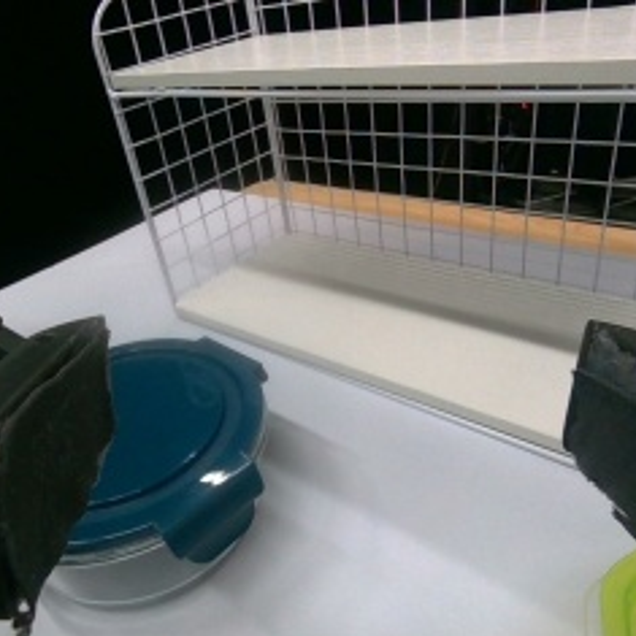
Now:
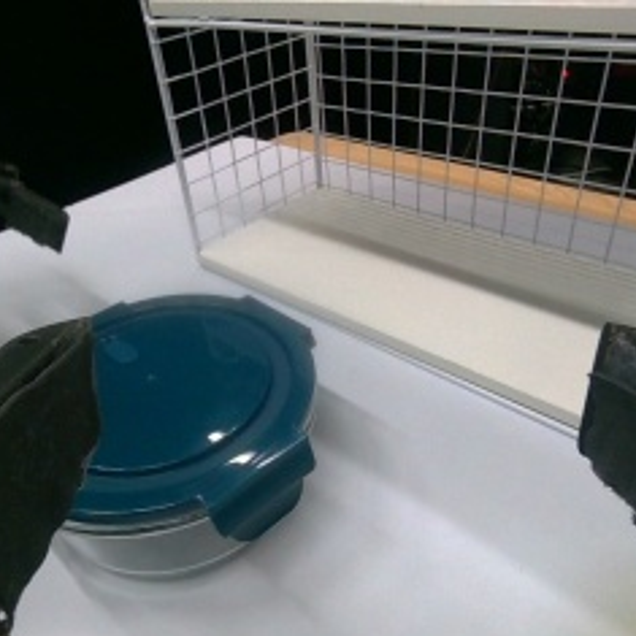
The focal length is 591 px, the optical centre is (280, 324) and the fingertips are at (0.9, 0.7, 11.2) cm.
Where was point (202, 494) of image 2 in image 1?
[155, 521]
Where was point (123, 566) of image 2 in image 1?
[93, 598]
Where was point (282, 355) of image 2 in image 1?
[235, 389]
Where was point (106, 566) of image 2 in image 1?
[76, 599]
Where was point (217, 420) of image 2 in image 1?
[174, 451]
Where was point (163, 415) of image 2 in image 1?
[125, 449]
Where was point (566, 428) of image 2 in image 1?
[523, 443]
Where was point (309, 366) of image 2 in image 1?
[259, 397]
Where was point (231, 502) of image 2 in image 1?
[184, 526]
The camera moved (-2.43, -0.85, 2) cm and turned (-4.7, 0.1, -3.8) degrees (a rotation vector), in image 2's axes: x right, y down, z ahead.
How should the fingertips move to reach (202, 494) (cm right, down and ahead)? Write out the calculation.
Same point in image 1: (155, 521)
Lens distortion: small
Corrected for the turn = (155, 521) rotated by (4.7, -0.1, 3.8) degrees = (146, 460)
Disparity in x = 146 − 202 = -56 px
Pixels from centre = 146 − 280 = -134 px
Depth = (focal length × move right − pixels from centre × move ahead) / disparity = (591 × (-2.43) − (-134) × 2) / (-56) = (-1436.13 − (-268)) / (-56) = -1168.13 / (-56) = 20.9 cm
Right of the camera = (x − centre x) × depth / focal length = (202 − 280) × 20.9 / 591 = -2.8 cm
Down from the camera = (y − centre y) × depth / focal length = (494 − 324) × 20.9 / 591 = 6.0 cm
From the fingertips = (right, down, depth) − fingertips = (-2.8, 6.0, 20.9) − (0.9, 0.7, 11.2) = (-3.7, 5.3, 9.7) cm
Between the fingers? no
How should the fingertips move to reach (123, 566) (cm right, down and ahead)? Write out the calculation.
Same point in image 1: (93, 598)
Lens distortion: small
Corrected for the turn = (93, 598) rotated by (4.7, -0.1, 3.8) degrees = (82, 529)
Disparity in x = 82 − 123 = -41 px
Pixels from centre = 82 − 280 = -198 px
Depth = (focal length × move right − pixels from centre × move ahead) / disparity = (591 × (-2.43) − (-198) × 2) / (-41) = (-1436.13 − (-396)) / (-41) = -1040.13 / (-41) = 25.4 cm
Right of the camera = (x − centre x) × depth / focal length = (123 − 280) × 25.4 / 591 = -6.7 cm
Down from the camera = (y − centre y) × depth / focal length = (566 − 324) × 25.4 / 591 = 10.4 cm
From the fingertips = (right, down, depth) − fingertips = (-6.7, 10.4, 25.4) − (0.9, 0.7, 11.2) = (-7.6, 9.7, 14.2) cm
Between the fingers? no
